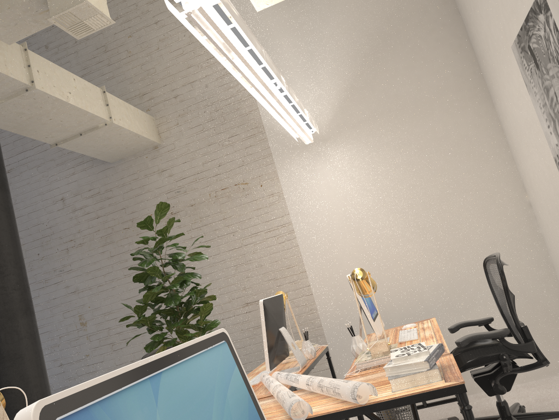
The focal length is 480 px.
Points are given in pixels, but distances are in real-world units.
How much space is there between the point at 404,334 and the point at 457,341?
1.29 feet

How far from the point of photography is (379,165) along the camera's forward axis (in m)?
4.34

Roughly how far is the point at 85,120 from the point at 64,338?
2.42 metres

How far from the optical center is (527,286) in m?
3.96

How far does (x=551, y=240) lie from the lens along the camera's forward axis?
376 centimetres

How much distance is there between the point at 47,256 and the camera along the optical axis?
5176 millimetres

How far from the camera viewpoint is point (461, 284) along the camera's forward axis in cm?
409

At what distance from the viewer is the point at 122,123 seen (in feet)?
14.0

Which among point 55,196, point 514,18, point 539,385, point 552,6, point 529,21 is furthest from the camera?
point 55,196

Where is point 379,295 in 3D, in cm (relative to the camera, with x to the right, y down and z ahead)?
(88, 68, 426)

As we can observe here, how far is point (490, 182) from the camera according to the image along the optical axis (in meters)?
4.10

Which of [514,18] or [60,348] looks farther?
[60,348]

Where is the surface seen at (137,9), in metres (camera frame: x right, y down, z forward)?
(-1.50, -2.19, 5.12)

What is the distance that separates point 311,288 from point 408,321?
893 mm

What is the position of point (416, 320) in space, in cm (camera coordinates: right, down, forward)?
(118, 88, 417)

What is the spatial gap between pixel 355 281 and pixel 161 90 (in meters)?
3.26

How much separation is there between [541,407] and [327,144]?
265cm

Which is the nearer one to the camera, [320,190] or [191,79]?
[320,190]

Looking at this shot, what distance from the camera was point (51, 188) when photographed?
5.23 metres

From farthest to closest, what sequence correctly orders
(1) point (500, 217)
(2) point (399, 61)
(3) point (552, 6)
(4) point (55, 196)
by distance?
(4) point (55, 196), (2) point (399, 61), (1) point (500, 217), (3) point (552, 6)

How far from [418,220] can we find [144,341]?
2.89 metres

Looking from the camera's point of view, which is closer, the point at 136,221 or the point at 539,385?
the point at 539,385

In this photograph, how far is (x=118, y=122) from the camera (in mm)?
4220
